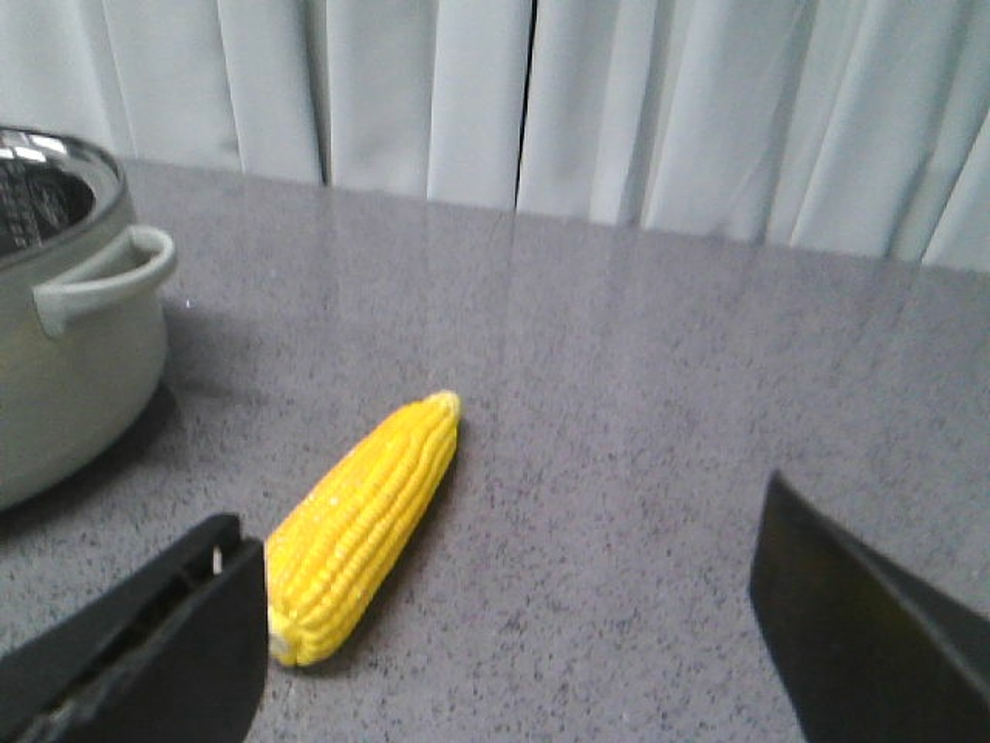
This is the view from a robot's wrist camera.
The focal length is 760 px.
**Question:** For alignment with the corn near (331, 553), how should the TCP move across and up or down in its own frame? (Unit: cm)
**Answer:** Aligning the claw with the corn near (331, 553) in the gripper's own frame takes 7.0 cm left and 11.7 cm down.

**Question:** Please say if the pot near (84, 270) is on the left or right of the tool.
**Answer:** Horizontally, the pot near (84, 270) is offset from the gripper to the left.

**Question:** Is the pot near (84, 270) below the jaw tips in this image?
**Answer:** No.

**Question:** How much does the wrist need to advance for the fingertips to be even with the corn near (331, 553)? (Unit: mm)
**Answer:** Counting only the direction the gripper points, the corn near (331, 553) is ahead of the jaw tips by 168 mm.

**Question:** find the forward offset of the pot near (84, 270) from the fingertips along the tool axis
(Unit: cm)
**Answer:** The gripper's remaining advance to be level with the pot near (84, 270) is 23.7 cm.

